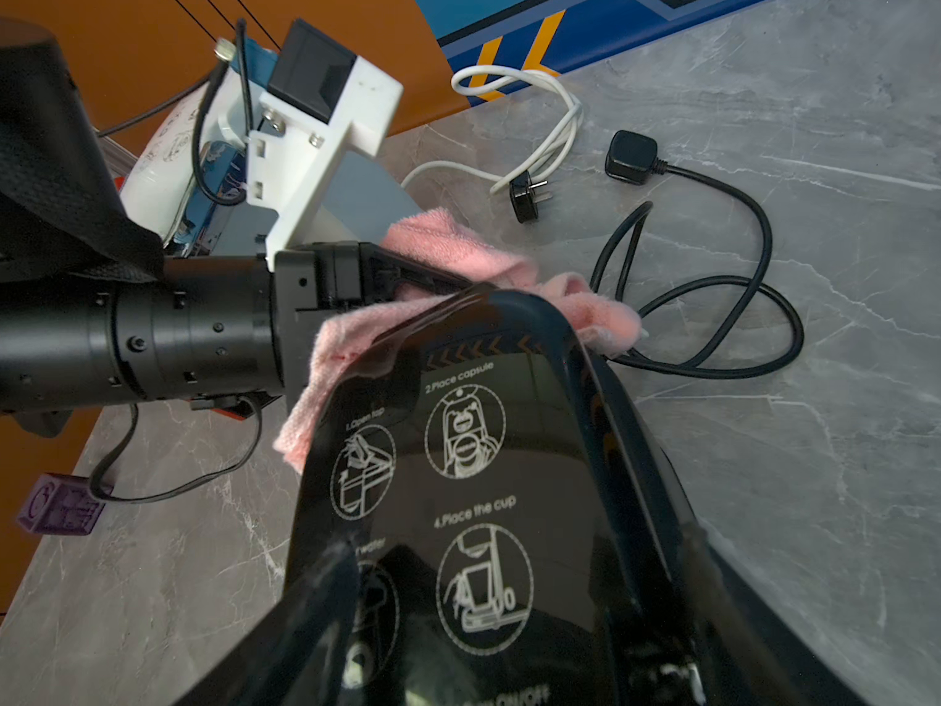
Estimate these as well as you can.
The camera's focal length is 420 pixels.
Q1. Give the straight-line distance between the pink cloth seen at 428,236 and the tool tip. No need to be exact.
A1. 15 cm

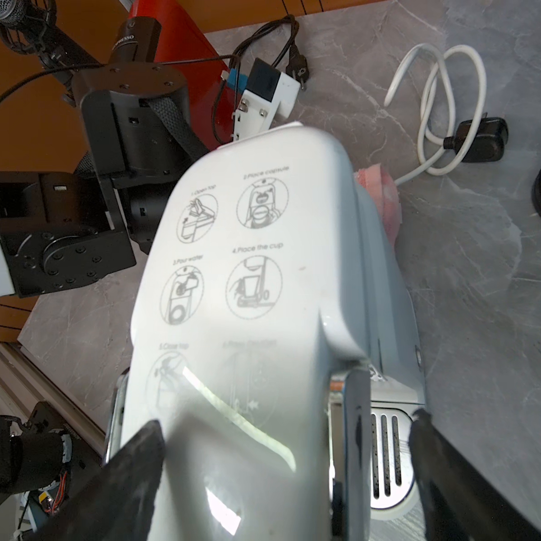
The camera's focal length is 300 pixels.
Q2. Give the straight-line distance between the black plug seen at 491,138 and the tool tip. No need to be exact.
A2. 34 cm

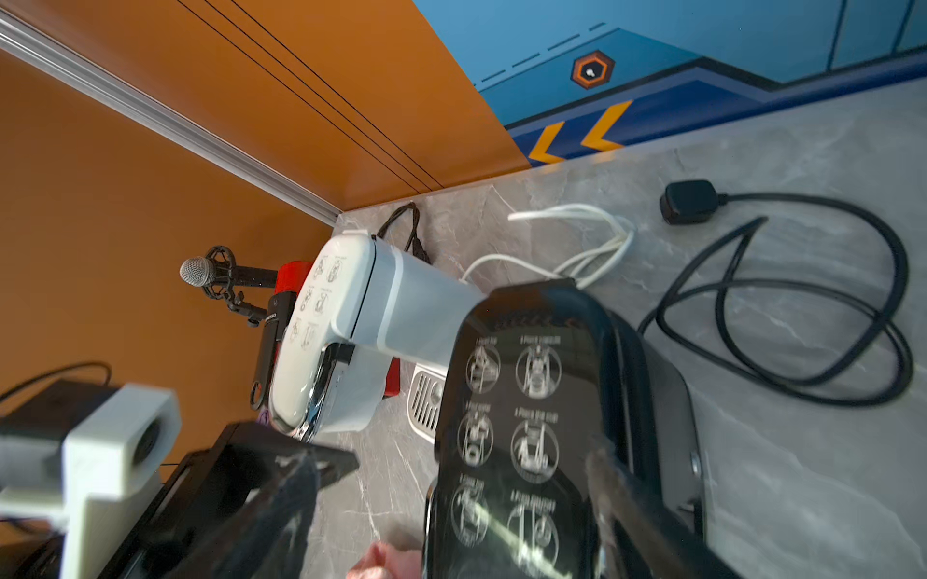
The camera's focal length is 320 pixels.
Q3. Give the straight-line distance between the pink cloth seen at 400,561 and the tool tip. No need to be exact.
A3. 43 cm

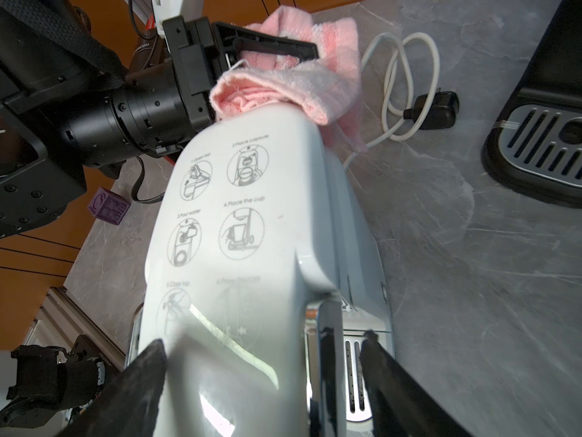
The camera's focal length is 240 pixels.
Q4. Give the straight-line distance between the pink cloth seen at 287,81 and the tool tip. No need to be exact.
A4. 13 cm

